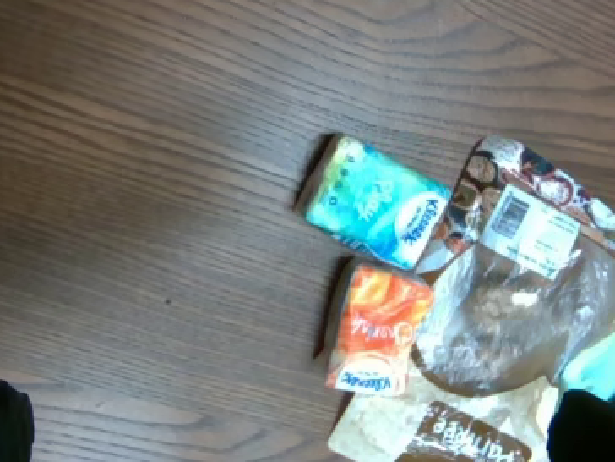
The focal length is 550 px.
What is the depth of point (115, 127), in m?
0.301
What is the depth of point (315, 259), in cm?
33.6
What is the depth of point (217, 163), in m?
0.315
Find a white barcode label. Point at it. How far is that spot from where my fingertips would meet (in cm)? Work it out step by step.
Where the fingertips would meet: at (281, 414), depth ≈ 9.5 cm
White barcode label: at (529, 234), depth ≈ 33.0 cm
Forward = object depth - fingertip depth = 33.0 - 9.5 = 23.5 cm
Right of the fingertips ≈ 14.7 cm
Down from the fingertips ≈ -2.5 cm
Straight-line distance = √(forward² + right² + down²) = √(23.5² + 14.7² + (-2.5)²) = 27.8 cm
